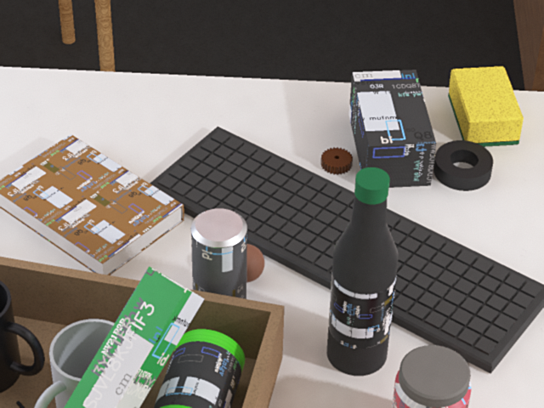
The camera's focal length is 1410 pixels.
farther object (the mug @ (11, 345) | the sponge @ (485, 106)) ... the sponge
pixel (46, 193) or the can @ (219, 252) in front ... the can @ (219, 252)
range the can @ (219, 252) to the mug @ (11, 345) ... 0.21 m
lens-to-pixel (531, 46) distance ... 2.97 m
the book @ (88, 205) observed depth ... 1.51 m
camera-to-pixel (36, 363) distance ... 1.31 m
